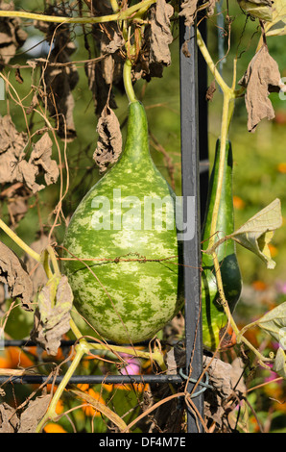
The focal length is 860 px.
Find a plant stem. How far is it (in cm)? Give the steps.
Position in the image: (222, 159)
Opposite edges: (210, 247), (229, 91)
Apparent span = sqrt((229 - 210)**2 + (247 - 91)**2) = 157 px
Real span ~ 19.8 cm
Distance from the camera = focal length * real span / apparent span = 860 * 19.8 / 157 = 108.5 cm
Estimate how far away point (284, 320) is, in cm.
100.5
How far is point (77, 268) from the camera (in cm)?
106.5
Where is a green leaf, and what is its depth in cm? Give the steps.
Position in the image: (260, 232)
Opposite edges: (252, 251), (275, 199)
Apparent span = sqrt((275 - 252)**2 + (251 - 199)**2) = 57 px
Real span ~ 6.5 cm
Distance from the camera = focal length * real span / apparent span = 860 * 6.5 / 57 = 98.1 cm
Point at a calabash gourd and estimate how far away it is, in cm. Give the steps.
Position in the image: (127, 245)
Opposite edges: (121, 341), (134, 101)
Apparent span = sqrt((134 - 121)**2 + (341 - 101)**2) = 240 px
Real span ~ 29.5 cm
Distance from the camera = focal length * real span / apparent span = 860 * 29.5 / 240 = 105.7 cm
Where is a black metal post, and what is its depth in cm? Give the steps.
Position in the image: (191, 191)
Opposite edges: (182, 18), (197, 431)
Apparent span = sqrt((197 - 182)**2 + (431 - 18)**2) = 413 px
Real span ~ 48.8 cm
Distance from the camera = focal length * real span / apparent span = 860 * 48.8 / 413 = 101.6 cm
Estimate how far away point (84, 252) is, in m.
1.05
